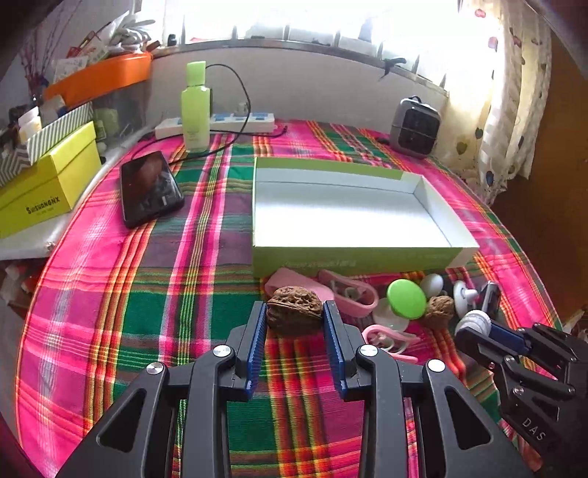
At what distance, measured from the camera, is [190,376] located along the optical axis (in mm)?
64

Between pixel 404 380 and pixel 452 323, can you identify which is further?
pixel 452 323

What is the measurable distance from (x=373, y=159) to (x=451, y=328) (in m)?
0.325

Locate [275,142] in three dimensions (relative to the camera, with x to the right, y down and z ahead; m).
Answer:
(-0.033, -0.191, 0.370)

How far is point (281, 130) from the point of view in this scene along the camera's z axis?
1.402 feet

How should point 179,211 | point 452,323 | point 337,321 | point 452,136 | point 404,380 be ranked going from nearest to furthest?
point 404,380 < point 337,321 < point 452,323 < point 179,211 < point 452,136

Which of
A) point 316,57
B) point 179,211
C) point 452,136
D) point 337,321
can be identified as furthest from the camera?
point 452,136

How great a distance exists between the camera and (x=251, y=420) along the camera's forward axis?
0.348 feet

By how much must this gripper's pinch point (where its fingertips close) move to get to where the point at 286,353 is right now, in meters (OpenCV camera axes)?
(-0.005, 0.034, 0.009)

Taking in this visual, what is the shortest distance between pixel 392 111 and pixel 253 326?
2.466 ft

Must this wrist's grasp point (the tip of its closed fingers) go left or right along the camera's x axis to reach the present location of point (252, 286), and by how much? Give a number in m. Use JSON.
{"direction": "left", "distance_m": 0.032}

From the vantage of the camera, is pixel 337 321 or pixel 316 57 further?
pixel 316 57

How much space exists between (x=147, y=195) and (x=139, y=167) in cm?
8.2

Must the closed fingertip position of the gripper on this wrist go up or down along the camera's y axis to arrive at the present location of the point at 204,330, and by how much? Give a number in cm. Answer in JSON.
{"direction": "down", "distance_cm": 2.1}

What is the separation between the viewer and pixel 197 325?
0.144 meters

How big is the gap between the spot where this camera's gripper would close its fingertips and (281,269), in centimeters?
4.0

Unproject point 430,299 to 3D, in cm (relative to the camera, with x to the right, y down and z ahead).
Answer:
(11.3, 4.1, 16.0)

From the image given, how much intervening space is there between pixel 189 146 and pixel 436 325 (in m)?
0.400

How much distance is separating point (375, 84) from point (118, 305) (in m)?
0.753

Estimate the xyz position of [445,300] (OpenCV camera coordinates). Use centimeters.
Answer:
(12.0, 4.0, 14.7)

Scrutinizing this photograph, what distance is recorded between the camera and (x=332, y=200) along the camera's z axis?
0.852ft

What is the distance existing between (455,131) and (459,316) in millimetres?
721

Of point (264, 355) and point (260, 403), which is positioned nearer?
point (260, 403)

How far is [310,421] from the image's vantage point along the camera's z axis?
10.9 centimetres

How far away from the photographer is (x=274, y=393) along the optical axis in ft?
0.394

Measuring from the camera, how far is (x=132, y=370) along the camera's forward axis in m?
0.110

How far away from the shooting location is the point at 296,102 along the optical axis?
0.536 m
